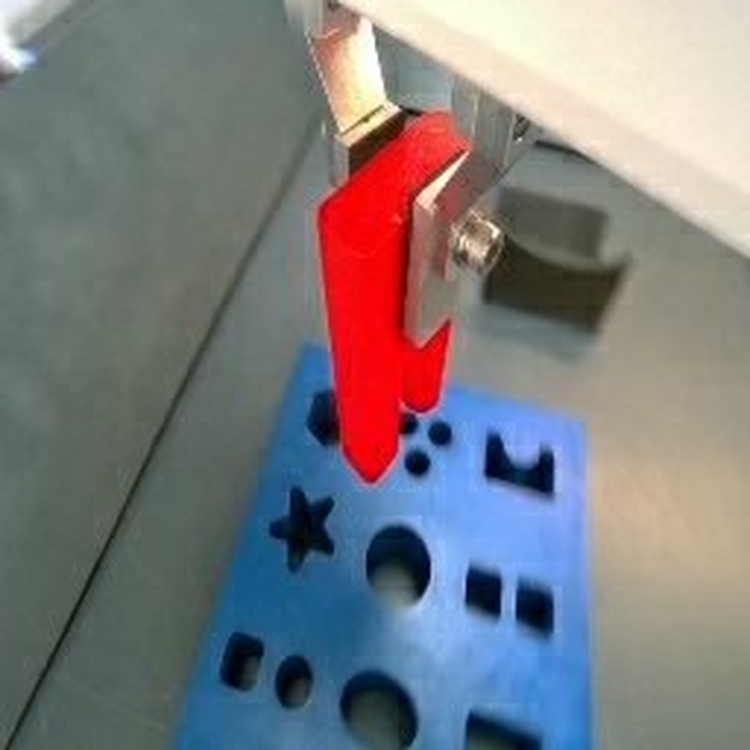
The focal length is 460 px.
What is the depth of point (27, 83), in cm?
34.5
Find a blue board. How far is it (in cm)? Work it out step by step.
Pixel: (449, 593)
Edges: (235, 547), (587, 547)
Apparent size = 587 - 235 = 352 px
Actual size ≈ 23.4 cm
Distance = focal length × actual size / apparent size = 460 × 23.4 / 352 = 30.6 cm
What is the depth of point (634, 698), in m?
0.31
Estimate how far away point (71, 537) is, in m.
0.33
